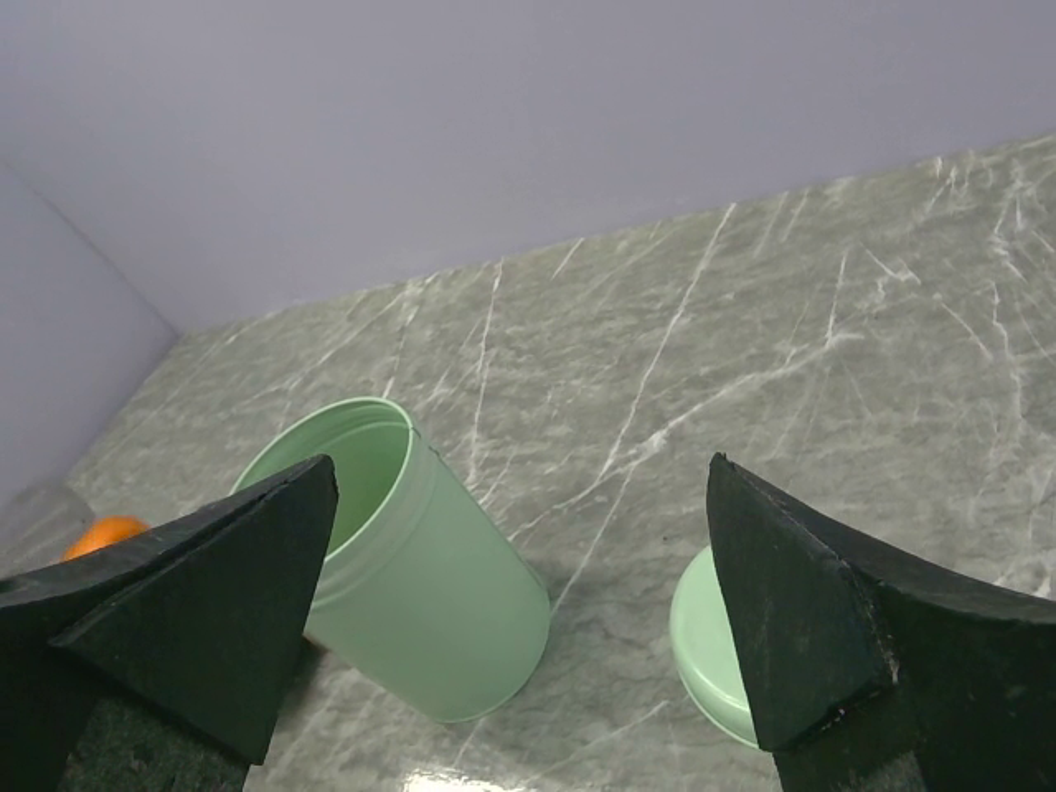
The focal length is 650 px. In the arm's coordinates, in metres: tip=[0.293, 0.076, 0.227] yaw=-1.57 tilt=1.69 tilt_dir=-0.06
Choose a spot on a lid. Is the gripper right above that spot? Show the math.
Lid: pixel (702, 639)
Spot straight below the gripper: (739, 773)
Offset right in the picture ≈ -0.001 m
Offset up in the picture ≈ 0.052 m
Picture right, in the arm's axes = (cos(yaw), sin(yaw)) = (cos(-1.57), sin(-1.57)) = (0.001, -1.000)
Picture up, in the arm's axes = (-sin(yaw), cos(yaw)) = (1.000, 0.001)
Move = offset right · picture right + offset up · picture up = -0.001 · (0.001, -1.000) + 0.052 · (1.000, 0.001) = (0.052, 0.001) m
New position = tip + move = (0.293, 0.076) + (0.052, 0.001) = (0.345, 0.077) m
Distance to move = √(0.052² + 0.001²) = 0.052 m
Lined up (within 0.02 m)? 0.052 ≥ 0.02, so no
